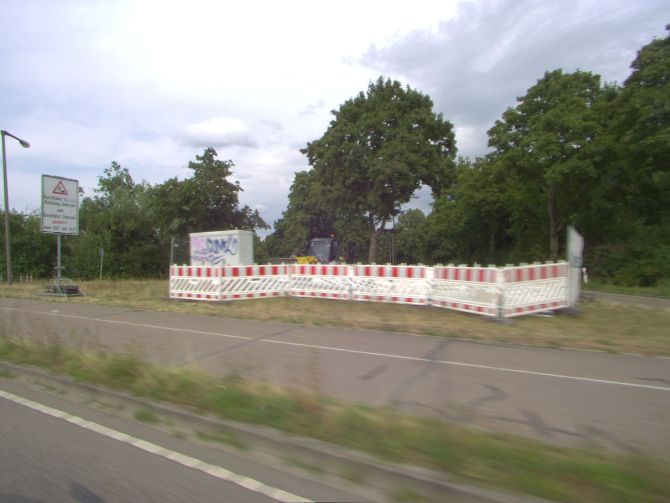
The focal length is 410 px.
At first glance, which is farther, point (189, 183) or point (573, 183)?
point (189, 183)

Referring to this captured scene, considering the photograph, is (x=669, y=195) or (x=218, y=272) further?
(x=669, y=195)

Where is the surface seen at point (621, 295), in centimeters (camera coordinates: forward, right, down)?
(2059, 1406, 208)

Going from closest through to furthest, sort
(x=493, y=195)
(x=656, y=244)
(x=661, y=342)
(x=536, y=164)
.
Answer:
(x=661, y=342) → (x=656, y=244) → (x=536, y=164) → (x=493, y=195)

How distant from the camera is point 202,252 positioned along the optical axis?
1279 centimetres

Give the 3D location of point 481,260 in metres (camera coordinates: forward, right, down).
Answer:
(50.74, 17.85, 1.04)

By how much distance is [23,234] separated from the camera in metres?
32.3

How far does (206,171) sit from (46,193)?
20.4m

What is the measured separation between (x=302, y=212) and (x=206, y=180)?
22533 millimetres

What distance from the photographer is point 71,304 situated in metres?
12.1

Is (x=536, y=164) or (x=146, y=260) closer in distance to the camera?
(x=536, y=164)

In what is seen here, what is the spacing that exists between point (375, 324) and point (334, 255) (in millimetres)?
13891

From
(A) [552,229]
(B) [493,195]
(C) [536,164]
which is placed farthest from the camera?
(B) [493,195]

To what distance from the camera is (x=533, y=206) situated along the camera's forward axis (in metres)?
37.8

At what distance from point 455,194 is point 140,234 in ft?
124

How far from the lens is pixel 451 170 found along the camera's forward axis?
28029 millimetres

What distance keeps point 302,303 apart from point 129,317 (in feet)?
14.6

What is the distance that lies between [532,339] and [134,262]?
35438 millimetres

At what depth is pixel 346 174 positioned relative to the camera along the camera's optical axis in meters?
29.0

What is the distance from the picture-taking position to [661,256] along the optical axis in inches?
777

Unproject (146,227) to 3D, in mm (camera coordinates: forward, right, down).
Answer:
(38632, -17974, -2155)

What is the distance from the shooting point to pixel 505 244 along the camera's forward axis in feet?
160

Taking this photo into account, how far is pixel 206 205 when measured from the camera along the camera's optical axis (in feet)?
101
